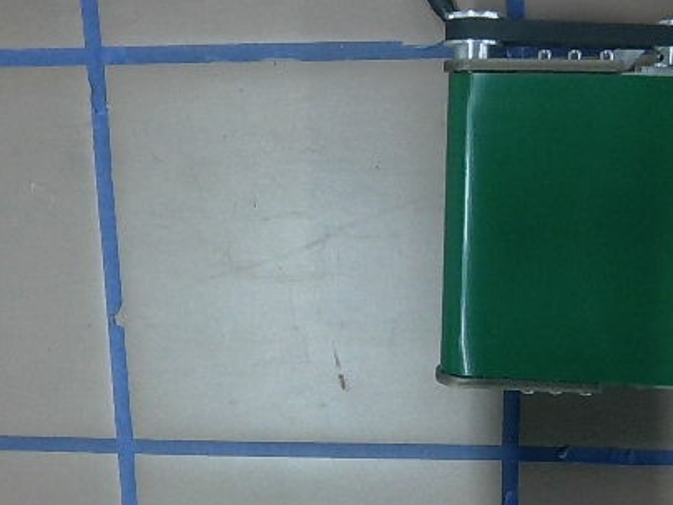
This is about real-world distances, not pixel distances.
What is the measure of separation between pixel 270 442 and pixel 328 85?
0.721ft

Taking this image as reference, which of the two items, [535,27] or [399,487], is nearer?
[535,27]

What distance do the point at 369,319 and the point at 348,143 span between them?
4.11 inches

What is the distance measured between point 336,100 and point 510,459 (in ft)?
0.779

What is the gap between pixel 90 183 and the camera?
468 mm

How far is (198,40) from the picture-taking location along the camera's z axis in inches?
17.47

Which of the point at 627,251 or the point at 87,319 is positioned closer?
the point at 627,251

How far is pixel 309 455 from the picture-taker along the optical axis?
48.0cm

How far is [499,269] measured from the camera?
368 millimetres

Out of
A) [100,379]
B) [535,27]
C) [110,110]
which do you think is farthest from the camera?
[100,379]

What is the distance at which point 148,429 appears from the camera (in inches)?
19.35

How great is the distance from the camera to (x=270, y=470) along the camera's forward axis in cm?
48.5

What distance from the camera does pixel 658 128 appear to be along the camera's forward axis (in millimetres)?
348

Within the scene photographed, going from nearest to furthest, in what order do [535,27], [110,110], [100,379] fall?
[535,27], [110,110], [100,379]

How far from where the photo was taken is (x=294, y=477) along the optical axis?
483 mm

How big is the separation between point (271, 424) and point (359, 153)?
17.5 cm

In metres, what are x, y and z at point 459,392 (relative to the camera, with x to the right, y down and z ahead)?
(0.074, 0.084, 0.458)

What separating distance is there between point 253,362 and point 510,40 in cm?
24.3

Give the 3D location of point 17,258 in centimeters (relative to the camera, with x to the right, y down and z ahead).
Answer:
(-19.2, 0.4, 48.3)

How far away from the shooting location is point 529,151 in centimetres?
35.8

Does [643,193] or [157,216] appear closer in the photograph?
[643,193]

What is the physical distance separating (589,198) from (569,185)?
0.45 inches

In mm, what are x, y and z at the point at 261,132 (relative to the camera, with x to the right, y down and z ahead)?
(-42, -69, 448)
